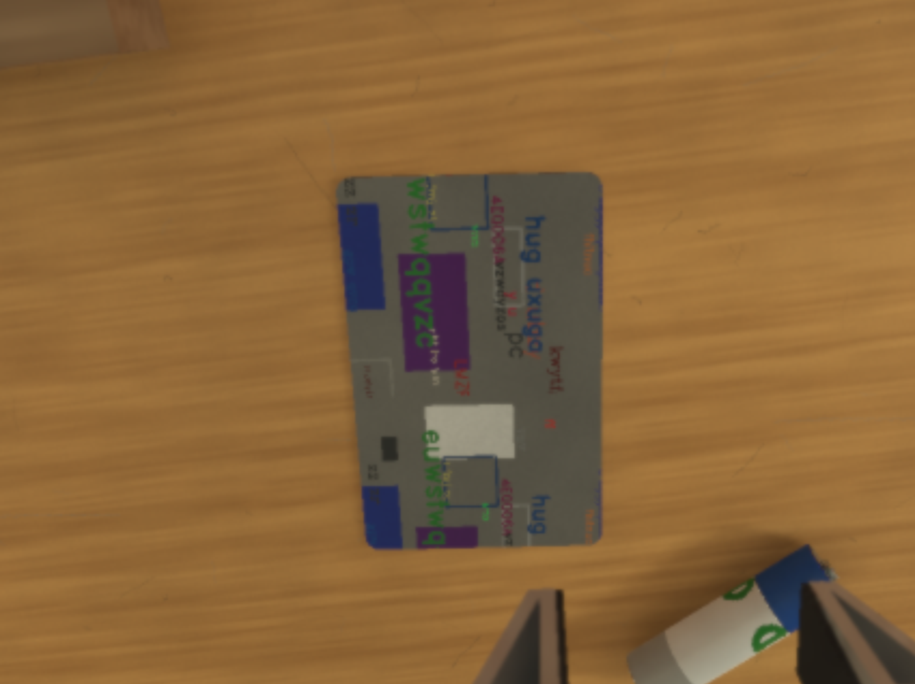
* **end-effector offset to the card (millimetres):** 31 to the left, then 9 up, then 81 forward
* **end-effector offset to the battery (millimetres):** 24 to the right, then 51 down, then 72 forward
* **end-effector offset to the point at (274, 145) (millimetres):** 71 to the left, then 55 up, then 81 forward
